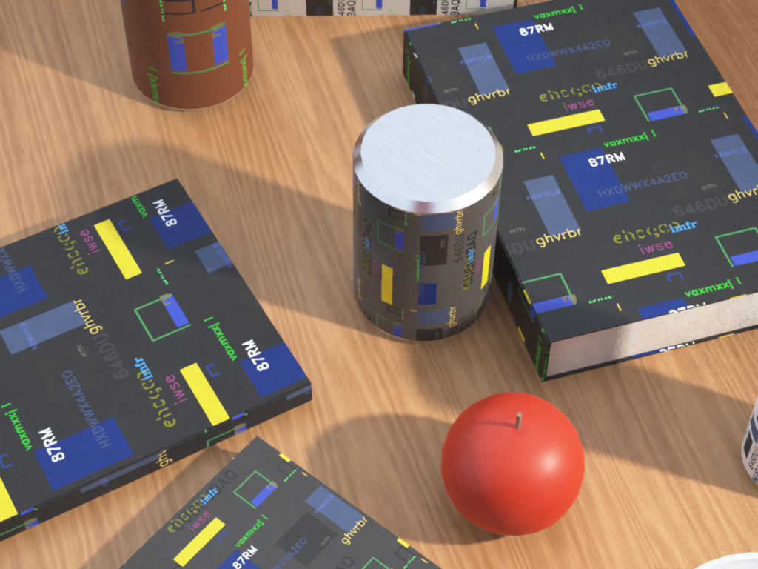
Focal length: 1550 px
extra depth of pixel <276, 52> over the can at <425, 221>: 220 millimetres.
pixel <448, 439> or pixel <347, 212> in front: Pixel <448, 439>.
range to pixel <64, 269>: 835 millimetres.
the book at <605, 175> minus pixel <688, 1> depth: -1189 millimetres.
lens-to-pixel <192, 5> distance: 865 millimetres.
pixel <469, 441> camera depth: 718 millimetres.
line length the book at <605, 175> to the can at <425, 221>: 153 millimetres.
